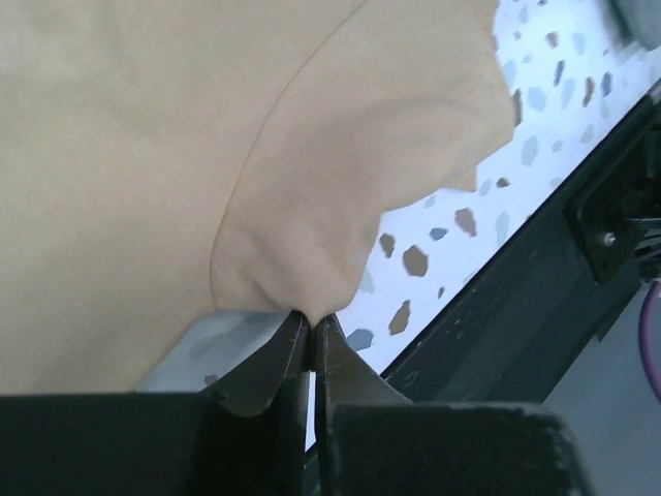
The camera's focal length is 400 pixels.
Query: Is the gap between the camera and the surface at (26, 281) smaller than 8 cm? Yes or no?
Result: no
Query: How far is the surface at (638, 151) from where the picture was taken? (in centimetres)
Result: I'd estimate 28.3 cm.
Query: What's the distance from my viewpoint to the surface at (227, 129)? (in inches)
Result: Close to 6.1 in.
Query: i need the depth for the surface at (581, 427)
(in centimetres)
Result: About 30.6 cm from the camera.
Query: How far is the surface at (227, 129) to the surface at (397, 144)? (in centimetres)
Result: 7.3 cm
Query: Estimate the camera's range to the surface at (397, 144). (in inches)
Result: It's roughly 7.0 in from the lens.
